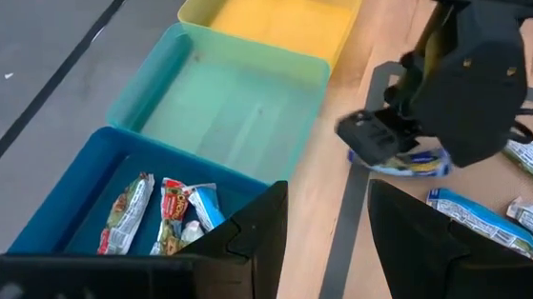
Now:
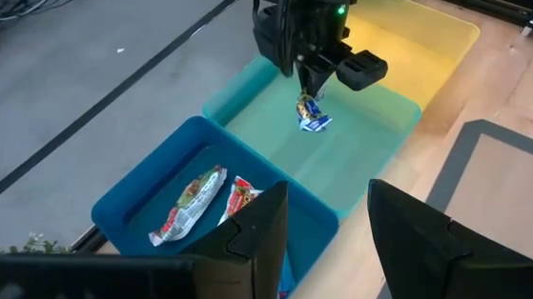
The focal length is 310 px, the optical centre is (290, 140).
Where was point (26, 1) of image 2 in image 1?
out of view
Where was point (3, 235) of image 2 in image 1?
out of view
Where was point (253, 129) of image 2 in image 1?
[171, 126]
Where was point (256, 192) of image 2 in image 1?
[190, 189]
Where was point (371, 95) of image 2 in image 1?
[282, 62]
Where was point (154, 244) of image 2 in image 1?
hidden
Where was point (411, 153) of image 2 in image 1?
[332, 109]
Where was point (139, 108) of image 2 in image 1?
[54, 134]
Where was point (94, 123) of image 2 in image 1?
[4, 164]
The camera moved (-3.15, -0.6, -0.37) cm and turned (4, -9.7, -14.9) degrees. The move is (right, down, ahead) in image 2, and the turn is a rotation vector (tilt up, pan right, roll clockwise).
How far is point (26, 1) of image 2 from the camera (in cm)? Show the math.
In image 1: out of view, so can't triangulate
Estimated depth ≈ 231.4 cm
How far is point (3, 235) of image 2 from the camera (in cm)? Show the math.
In image 1: out of view, so can't triangulate
Estimated depth ≈ 135.3 cm
